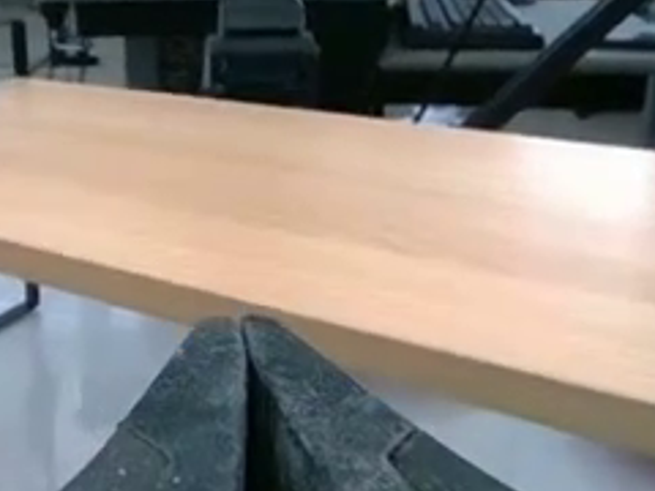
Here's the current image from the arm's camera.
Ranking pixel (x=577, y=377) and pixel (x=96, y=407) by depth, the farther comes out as pixel (x=96, y=407).
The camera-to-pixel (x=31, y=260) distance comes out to 25 cm.
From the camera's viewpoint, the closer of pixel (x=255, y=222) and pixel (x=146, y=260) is pixel (x=146, y=260).
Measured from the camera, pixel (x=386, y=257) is 26 cm away.
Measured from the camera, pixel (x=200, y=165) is 34 cm away.
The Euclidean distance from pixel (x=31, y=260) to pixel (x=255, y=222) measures 7 cm.
